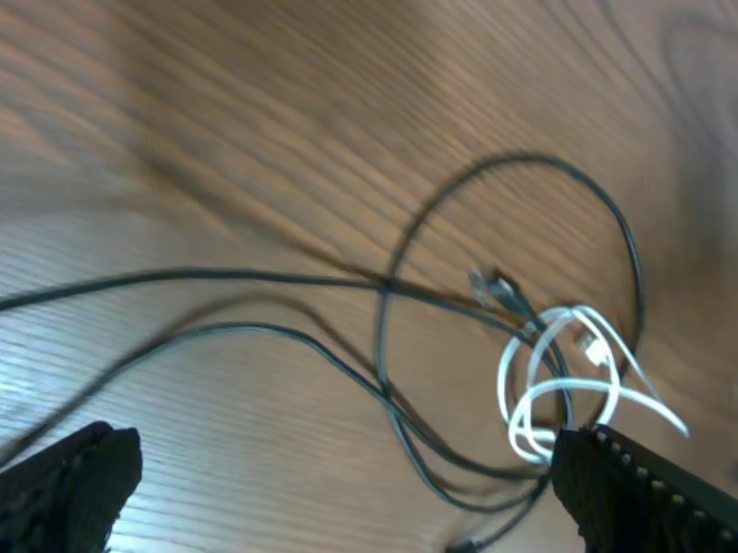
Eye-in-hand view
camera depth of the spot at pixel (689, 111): 38 centimeters
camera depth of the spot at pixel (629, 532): 8 centimeters
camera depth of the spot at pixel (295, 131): 25 centimeters
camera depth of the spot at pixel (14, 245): 20 centimeters
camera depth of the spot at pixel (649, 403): 42 centimeters
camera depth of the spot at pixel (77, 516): 8 centimeters
